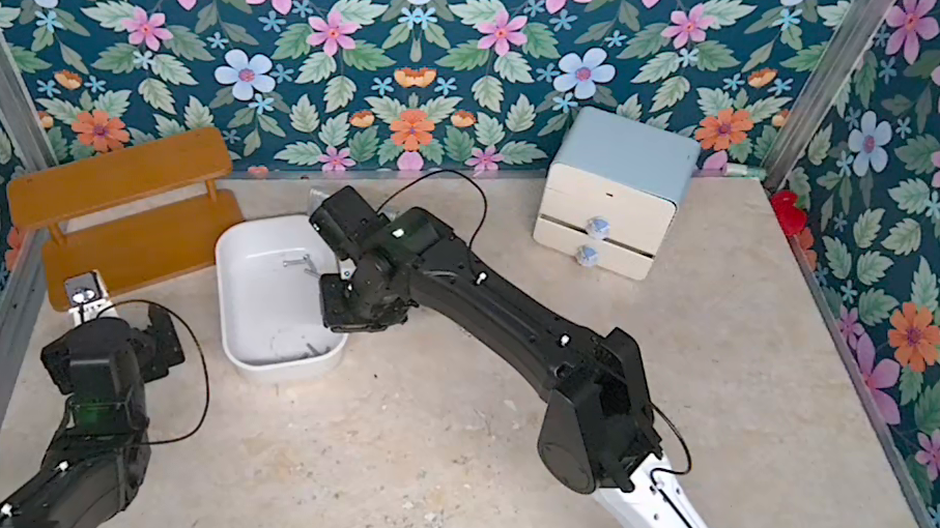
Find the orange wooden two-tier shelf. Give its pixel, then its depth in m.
(140, 213), 1.175 m
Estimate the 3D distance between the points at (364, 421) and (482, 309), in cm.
34.2
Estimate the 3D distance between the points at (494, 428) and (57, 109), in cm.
80.0
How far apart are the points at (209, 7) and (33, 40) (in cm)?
26.2
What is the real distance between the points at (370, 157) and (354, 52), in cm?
20.1
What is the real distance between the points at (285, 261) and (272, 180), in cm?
18.3
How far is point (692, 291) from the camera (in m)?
1.097
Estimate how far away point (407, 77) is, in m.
1.127
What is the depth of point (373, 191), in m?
1.208
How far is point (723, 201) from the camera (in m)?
1.209
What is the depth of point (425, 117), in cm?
118.0
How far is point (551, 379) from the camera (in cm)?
63.2
